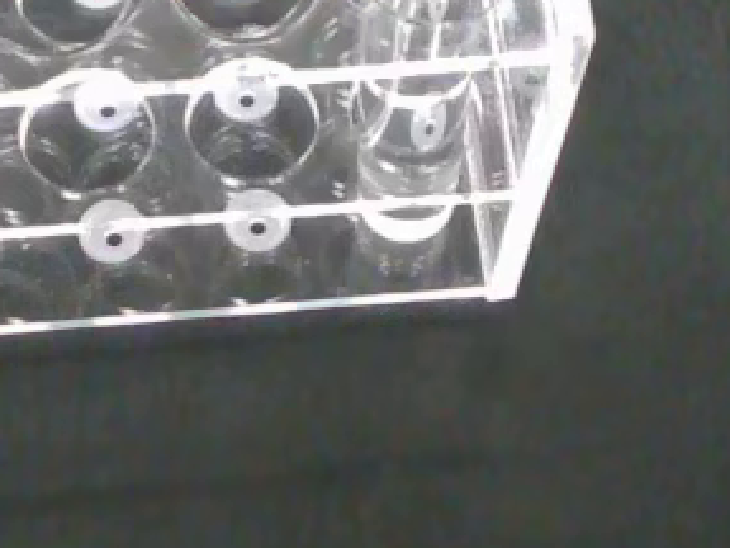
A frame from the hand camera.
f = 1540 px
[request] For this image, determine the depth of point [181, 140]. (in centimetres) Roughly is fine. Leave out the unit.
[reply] 23
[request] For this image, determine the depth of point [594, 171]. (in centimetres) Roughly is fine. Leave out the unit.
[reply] 27
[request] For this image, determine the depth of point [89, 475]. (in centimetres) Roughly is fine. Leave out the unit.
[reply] 24
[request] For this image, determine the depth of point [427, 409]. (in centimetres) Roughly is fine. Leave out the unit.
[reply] 25
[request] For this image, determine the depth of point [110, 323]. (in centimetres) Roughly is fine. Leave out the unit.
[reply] 25
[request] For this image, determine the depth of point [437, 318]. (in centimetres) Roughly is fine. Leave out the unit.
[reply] 25
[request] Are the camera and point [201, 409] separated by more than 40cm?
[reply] No.
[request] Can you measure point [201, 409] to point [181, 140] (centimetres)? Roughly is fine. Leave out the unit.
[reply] 5
